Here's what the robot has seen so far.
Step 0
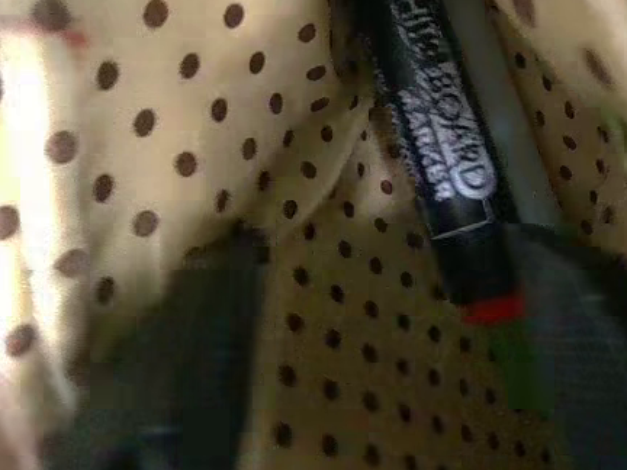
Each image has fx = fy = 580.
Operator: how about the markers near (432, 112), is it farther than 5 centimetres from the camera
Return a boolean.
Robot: True
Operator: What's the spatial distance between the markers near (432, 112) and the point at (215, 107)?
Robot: 4.4 centimetres.
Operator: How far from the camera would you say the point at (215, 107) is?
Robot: 8.8 centimetres.
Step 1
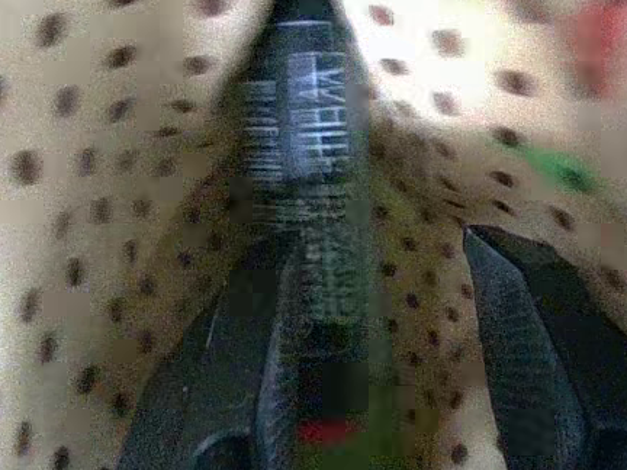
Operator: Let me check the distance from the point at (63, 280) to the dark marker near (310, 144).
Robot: 4.7 centimetres.
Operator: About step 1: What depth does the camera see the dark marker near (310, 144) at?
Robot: 10.3 centimetres.
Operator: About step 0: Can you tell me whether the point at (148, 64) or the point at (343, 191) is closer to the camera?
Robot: The point at (148, 64).
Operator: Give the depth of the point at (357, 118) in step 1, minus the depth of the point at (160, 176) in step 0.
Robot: 2.3 centimetres.
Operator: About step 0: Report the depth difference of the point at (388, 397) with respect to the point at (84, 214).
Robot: 4.9 centimetres.
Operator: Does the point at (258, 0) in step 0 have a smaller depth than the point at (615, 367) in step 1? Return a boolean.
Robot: False
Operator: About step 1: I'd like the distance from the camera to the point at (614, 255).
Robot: 6.8 centimetres.
